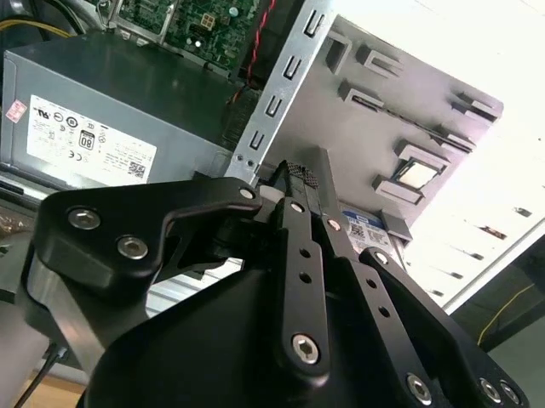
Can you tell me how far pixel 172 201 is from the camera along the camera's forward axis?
0.092 m

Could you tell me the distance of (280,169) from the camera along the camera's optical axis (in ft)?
0.529

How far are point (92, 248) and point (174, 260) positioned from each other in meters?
0.030

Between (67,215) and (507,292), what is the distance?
1.969 metres

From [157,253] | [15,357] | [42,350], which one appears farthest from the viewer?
[42,350]

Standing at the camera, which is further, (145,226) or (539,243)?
(539,243)

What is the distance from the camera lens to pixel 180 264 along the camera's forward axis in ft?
0.330

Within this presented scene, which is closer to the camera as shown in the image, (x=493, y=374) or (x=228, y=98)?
(x=493, y=374)

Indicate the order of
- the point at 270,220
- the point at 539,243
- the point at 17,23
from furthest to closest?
the point at 539,243, the point at 17,23, the point at 270,220

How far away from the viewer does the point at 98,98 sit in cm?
19.8

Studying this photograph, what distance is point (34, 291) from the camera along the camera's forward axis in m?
0.076

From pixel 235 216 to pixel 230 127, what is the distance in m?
0.144

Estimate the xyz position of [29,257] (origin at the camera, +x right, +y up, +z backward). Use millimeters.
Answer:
(-54, -12, -75)

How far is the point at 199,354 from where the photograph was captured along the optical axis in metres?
0.061

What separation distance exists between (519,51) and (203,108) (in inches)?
11.92

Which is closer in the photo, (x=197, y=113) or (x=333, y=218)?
(x=333, y=218)

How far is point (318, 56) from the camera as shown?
31.9 cm

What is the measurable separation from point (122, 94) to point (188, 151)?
5.2 cm

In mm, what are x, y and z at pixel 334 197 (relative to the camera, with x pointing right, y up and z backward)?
(53, 4, -284)

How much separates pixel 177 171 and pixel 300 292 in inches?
6.46

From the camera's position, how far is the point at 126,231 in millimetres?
75

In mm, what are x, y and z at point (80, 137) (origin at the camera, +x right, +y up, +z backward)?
(-120, 41, -211)

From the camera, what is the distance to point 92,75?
0.208m
